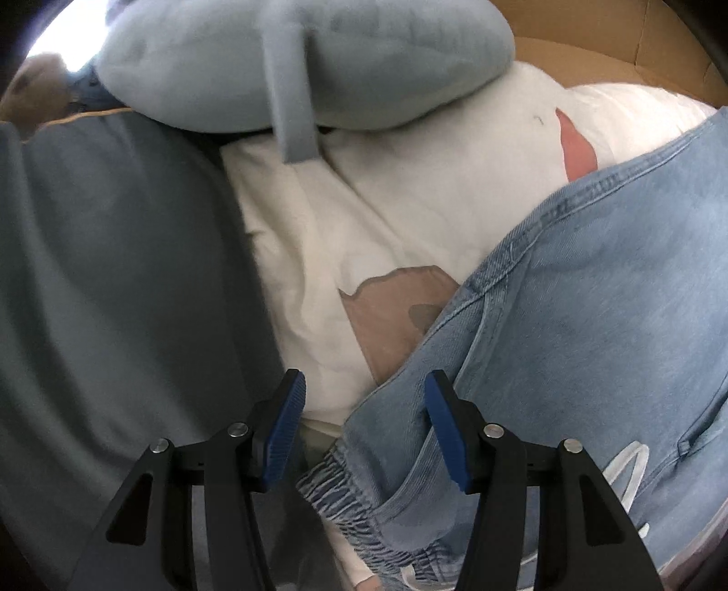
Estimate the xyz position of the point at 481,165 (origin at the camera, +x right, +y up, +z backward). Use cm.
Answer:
(6.8, 8.0, -13.8)

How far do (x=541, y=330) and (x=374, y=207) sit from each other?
116 millimetres

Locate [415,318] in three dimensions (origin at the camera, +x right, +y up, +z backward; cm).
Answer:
(2.7, -0.8, -14.8)

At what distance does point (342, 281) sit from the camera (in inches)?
5.99

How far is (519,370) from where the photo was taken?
13.6cm

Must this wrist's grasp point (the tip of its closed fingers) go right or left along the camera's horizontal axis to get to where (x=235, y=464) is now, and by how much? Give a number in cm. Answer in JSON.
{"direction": "left", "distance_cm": 3.4}

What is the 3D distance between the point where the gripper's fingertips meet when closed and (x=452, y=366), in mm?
46

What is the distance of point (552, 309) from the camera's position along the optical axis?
0.130m

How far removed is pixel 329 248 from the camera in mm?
152

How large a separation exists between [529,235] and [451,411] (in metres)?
0.104

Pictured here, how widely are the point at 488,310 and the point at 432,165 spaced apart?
0.088 metres

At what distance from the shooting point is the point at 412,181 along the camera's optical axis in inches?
5.83

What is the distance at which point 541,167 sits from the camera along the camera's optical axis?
0.128 metres

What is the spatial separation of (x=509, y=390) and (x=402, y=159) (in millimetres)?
146

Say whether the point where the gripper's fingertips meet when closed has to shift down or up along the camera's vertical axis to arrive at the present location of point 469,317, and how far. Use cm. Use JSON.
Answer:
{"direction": "up", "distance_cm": 2.8}

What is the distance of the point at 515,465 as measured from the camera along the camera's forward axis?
0.058 metres

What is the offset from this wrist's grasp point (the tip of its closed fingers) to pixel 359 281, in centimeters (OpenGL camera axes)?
(-0.2, 4.7, -2.1)

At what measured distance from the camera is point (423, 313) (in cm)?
14.8

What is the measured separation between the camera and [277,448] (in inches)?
3.00

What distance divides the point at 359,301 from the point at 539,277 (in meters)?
0.101

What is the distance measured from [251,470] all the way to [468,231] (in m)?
0.148

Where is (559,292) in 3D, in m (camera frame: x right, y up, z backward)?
(0.108, 0.006, -0.128)
